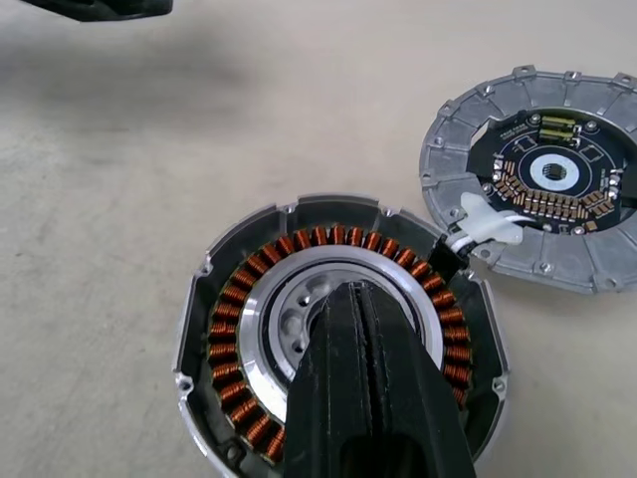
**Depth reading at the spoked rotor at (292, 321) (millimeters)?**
114 mm

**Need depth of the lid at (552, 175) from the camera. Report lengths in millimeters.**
135 mm

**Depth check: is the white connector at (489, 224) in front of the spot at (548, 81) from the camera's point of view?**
yes

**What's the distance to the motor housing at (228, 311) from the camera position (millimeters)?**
116 mm

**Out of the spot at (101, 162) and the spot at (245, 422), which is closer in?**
the spot at (245, 422)

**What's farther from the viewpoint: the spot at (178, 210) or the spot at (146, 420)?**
the spot at (178, 210)

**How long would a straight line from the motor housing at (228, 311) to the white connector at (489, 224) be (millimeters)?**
85 mm

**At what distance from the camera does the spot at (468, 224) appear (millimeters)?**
127 mm

